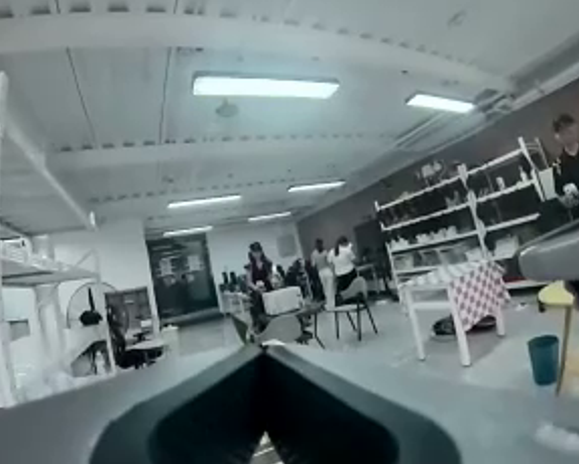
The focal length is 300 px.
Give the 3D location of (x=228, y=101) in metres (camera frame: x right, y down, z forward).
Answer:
(-0.582, -1.274, 2.758)

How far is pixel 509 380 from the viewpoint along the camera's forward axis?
76.13 inches

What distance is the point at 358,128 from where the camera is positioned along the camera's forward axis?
4272 mm

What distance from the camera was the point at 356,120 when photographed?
3941 millimetres

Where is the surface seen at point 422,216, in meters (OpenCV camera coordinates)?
(2.195, -0.220, 4.868)

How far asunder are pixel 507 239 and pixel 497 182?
782mm

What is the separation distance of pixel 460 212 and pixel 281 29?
3789mm

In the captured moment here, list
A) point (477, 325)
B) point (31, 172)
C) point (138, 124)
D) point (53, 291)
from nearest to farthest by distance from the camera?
point (31, 172), point (53, 291), point (138, 124), point (477, 325)

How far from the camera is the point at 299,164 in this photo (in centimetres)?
505.1

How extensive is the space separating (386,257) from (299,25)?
4.29 m

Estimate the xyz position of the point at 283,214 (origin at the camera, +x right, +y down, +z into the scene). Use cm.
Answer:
(-10.8, -31.1, 557.3)

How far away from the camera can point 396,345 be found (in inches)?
134.54

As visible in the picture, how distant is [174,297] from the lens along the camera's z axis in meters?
5.28

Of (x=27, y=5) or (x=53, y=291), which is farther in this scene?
(x=53, y=291)

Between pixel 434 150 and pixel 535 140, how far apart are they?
5.328 feet

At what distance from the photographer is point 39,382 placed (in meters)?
0.74

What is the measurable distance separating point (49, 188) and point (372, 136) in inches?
173.96

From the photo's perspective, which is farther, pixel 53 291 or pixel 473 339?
pixel 473 339

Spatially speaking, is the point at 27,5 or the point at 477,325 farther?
the point at 477,325

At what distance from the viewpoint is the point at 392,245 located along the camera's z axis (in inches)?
211.66

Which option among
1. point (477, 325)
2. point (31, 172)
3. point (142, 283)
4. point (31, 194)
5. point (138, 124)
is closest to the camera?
point (31, 172)

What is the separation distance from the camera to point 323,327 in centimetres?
457.1

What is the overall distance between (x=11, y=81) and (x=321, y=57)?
94.30 inches
